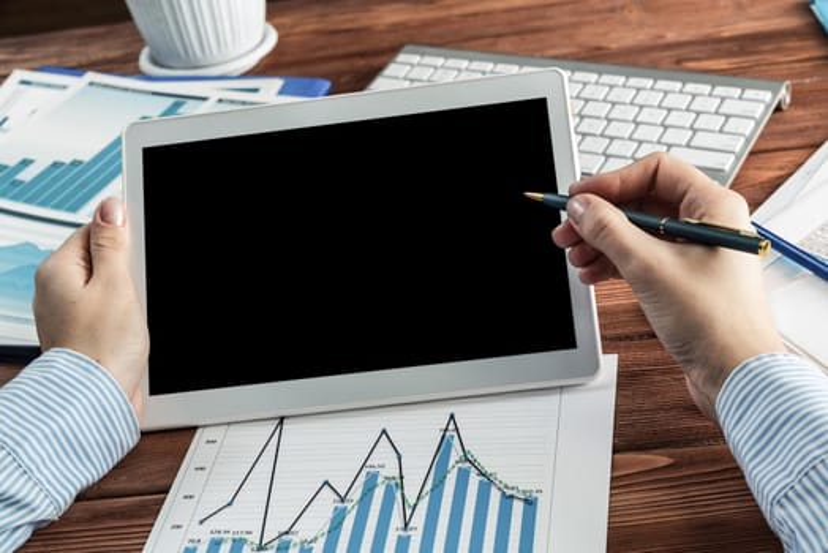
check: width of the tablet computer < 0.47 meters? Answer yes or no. yes
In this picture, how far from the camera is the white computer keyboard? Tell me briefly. Close to 1.050 meters.
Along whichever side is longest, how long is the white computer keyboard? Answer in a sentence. It's about 0.241 meters long.
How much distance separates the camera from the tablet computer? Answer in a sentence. It's about 0.887 meters away.
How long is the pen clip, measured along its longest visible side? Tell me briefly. Probably 0.039 meters.
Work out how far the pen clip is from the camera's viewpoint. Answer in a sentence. I'd estimate 0.815 meters.
